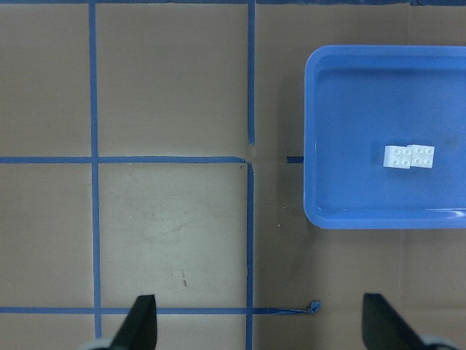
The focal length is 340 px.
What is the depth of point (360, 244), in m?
0.528
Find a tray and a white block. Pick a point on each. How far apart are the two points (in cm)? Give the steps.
Tray: at (374, 98), depth ≈ 51.4 cm
White block: at (397, 157), depth ≈ 50.0 cm
Difference in the image plane ≈ 9.5 cm
Depth difference = 51.4 - 50.0 = 1.4 cm
Total distance = sqrt(difference in the image plane^2 + depth difference^2) = sqrt(9.5^2 + 1.4^2) = 9.6 cm
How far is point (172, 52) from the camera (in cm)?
50.9
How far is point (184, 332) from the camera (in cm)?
53.4
